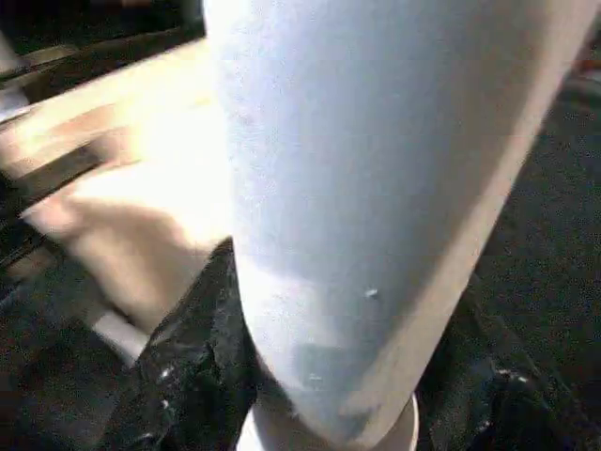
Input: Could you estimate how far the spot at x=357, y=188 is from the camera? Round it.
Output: 2 inches.
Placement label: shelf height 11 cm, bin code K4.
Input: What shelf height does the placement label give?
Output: The label gives a shelf height of 11 cm.
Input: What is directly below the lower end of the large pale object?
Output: A white, rounded object with a curved rim is directly below it, with shiny black material on both sides.
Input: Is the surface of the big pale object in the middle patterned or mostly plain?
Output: It is mostly plain, with a few small marks near its lower end.
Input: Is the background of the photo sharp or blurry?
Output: The background is blurry, especially on the left side.
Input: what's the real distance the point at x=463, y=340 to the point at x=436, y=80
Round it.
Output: 2 inches.
